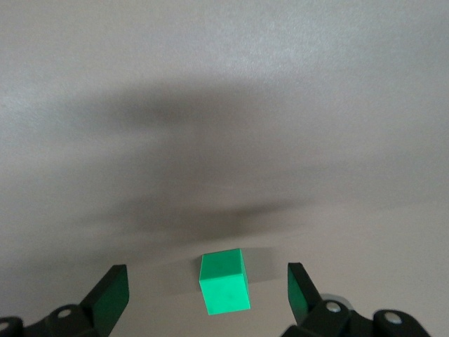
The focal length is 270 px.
| depth at the green cube | 0.212m |
| the green cube width across | 0.038m |
